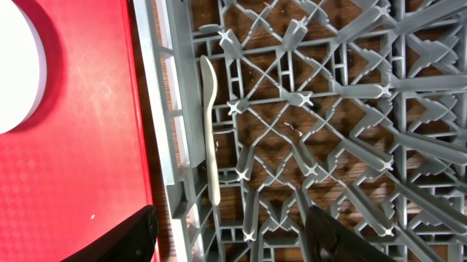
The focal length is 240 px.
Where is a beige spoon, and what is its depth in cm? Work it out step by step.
Pixel: (209, 131)
Edge pixels: (208, 59), (216, 205)
Apparent span = √((216 - 208)² + (205 - 59)²) = 146 px
True span ≈ 15.7 cm
Depth = focal length × true span / apparent span = 240 × 15.7 / 146 = 25.8 cm
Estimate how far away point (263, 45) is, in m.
0.249
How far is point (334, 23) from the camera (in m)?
0.242
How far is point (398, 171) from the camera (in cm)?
24.8
